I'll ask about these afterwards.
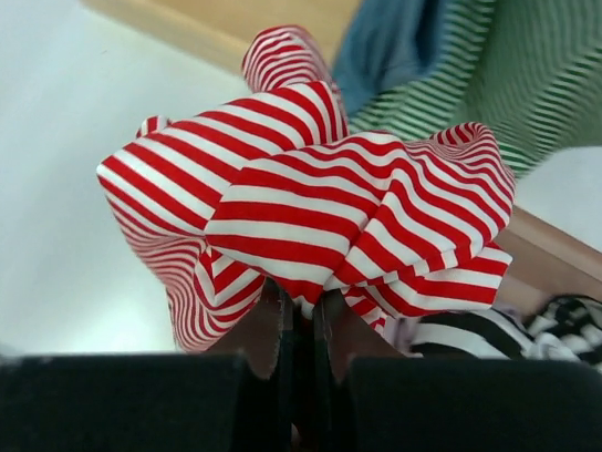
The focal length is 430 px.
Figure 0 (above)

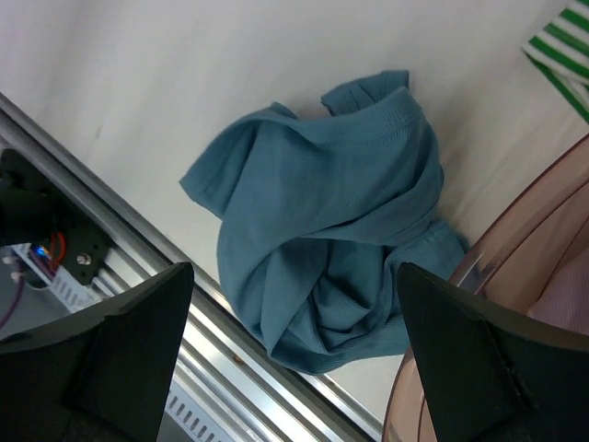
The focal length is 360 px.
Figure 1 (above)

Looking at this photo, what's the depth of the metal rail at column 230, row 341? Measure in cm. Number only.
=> 35.5
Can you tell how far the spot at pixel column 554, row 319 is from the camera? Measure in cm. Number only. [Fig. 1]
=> 20.6
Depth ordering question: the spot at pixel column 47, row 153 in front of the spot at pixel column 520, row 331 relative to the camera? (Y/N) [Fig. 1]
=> N
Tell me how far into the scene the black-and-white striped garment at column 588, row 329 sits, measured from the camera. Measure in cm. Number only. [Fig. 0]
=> 45.3
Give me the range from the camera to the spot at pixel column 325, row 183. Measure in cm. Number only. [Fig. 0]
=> 11.8
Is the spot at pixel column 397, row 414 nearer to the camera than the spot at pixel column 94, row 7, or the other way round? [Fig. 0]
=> spot at pixel column 397, row 414
